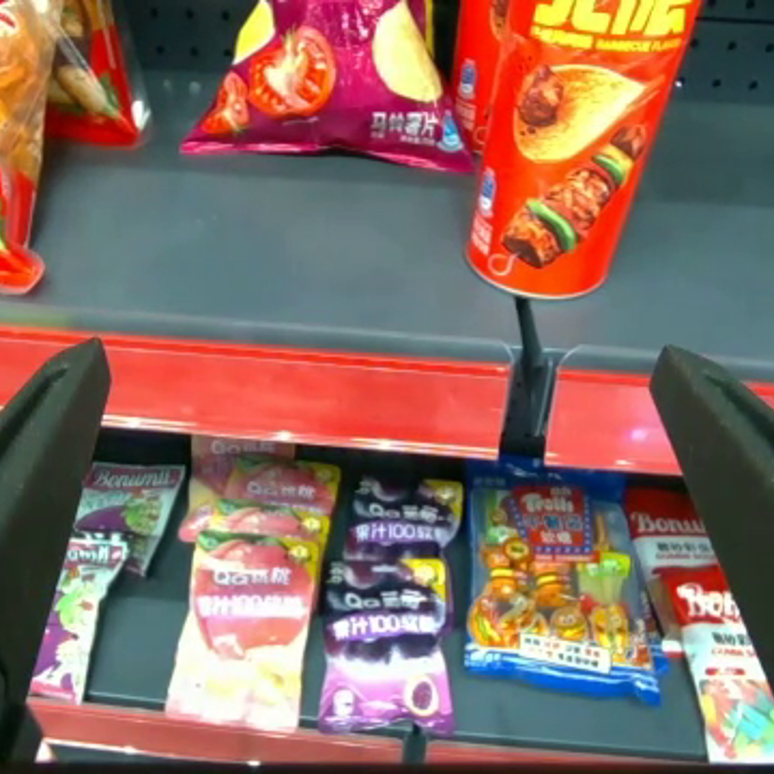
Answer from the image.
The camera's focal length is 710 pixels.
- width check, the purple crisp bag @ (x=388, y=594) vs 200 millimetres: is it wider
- no
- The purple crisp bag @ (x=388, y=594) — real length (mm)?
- roughly 143 millimetres
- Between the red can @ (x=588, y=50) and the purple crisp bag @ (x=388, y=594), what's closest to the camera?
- the red can
